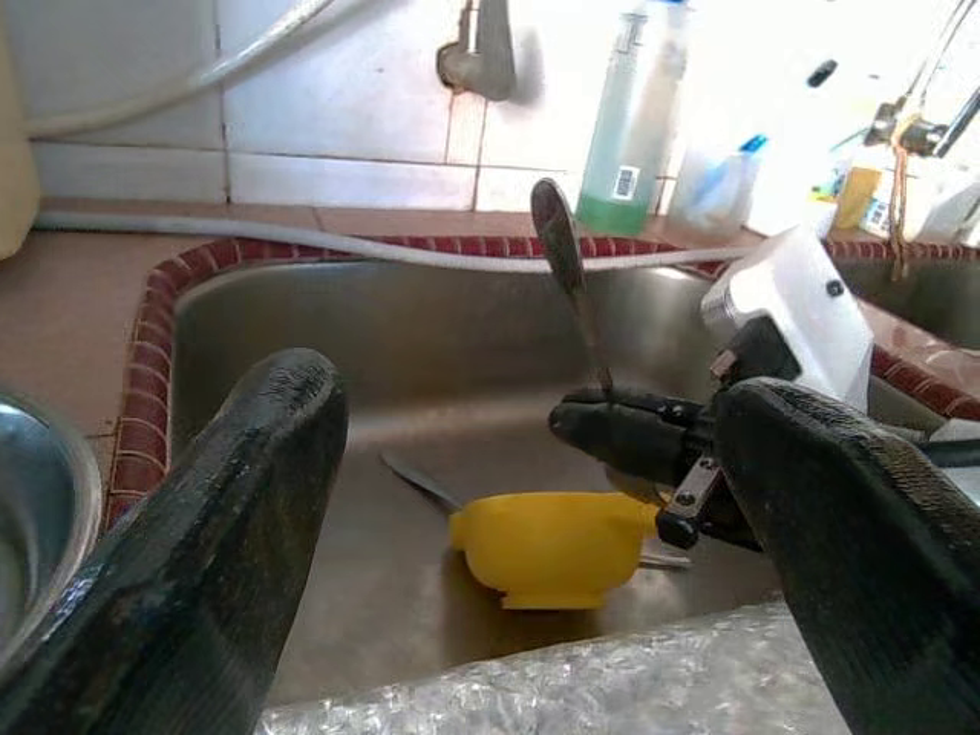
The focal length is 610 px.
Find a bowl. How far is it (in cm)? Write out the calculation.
Location: (553, 550)
Endpoints: (460, 550), (640, 550)
Size in the image = 640 − 460 = 180 px
Real size ≈ 10.6 cm
Distance = focal length × real size ÷ size in the image = 610 × 10.6 ÷ 180 = 35.9 cm
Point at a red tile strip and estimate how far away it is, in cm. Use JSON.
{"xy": [141, 458], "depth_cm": 21.3}
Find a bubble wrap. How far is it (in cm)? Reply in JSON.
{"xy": [732, 672], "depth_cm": 13.3}
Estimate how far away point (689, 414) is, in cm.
22.9
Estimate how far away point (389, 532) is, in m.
0.391
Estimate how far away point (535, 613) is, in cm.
35.9
